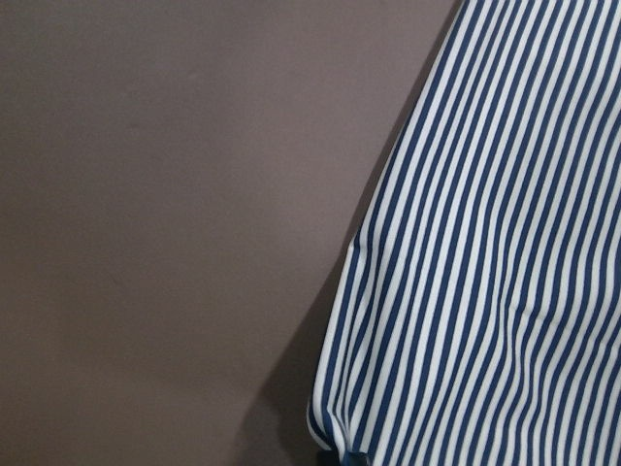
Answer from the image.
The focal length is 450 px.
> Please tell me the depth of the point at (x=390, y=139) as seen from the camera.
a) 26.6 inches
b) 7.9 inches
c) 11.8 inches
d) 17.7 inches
b
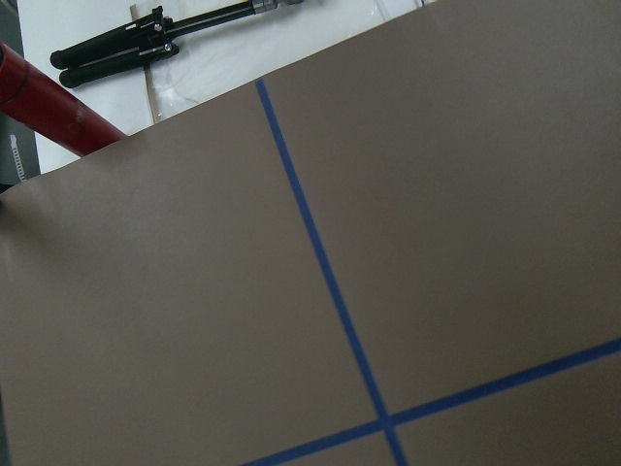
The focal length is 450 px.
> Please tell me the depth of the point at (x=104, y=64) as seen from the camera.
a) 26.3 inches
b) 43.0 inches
a
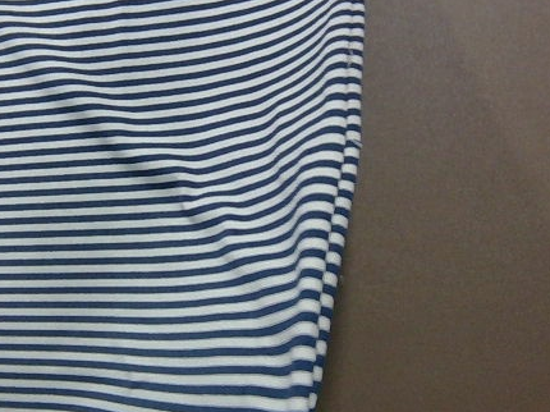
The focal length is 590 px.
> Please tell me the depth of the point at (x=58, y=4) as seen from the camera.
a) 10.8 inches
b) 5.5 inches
a
